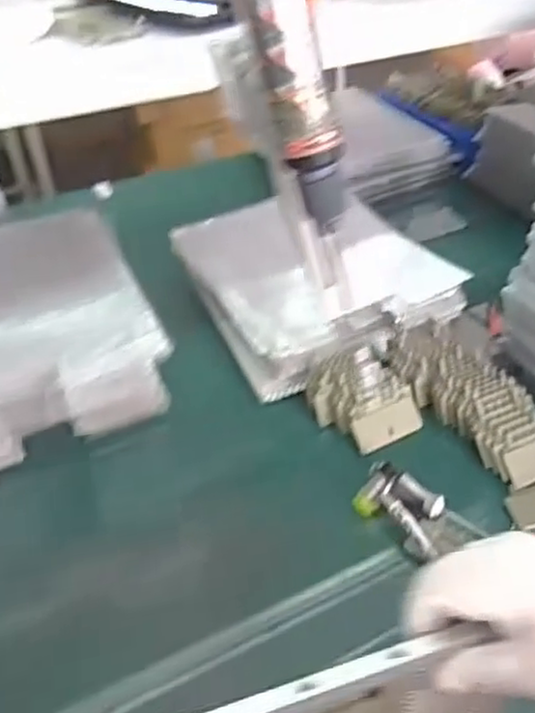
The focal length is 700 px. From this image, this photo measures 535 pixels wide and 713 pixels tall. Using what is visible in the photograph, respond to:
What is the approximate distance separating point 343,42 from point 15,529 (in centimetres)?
75.6

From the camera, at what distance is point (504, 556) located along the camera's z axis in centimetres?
39.2

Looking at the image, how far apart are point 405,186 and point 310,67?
0.985 m

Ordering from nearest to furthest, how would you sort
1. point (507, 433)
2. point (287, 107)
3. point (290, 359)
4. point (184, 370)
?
point (287, 107) < point (507, 433) < point (290, 359) < point (184, 370)

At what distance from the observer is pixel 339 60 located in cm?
71.0

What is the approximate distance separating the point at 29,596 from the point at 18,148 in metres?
2.031

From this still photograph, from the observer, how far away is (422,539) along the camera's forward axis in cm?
69.1

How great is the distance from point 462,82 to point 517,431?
88.5cm

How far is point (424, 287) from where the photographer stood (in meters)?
0.971

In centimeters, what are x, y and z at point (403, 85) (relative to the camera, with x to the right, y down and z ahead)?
(28.9, -57.8, 144.0)

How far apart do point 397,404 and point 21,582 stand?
574 mm

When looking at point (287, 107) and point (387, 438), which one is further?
point (387, 438)

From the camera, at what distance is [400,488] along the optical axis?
739 millimetres

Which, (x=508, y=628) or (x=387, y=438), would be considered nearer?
(x=508, y=628)

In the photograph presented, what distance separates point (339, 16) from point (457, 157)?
0.686 meters

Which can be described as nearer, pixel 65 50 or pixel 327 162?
pixel 327 162

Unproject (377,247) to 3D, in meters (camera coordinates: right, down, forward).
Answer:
(0.163, -0.161, 1.019)

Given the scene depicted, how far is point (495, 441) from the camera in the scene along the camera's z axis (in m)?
0.764

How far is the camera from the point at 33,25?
588mm

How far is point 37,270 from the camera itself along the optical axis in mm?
922

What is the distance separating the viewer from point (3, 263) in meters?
0.905

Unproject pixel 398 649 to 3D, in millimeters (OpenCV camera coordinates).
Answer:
(69, 151, 368)

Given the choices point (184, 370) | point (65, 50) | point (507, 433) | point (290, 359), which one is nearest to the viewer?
point (65, 50)
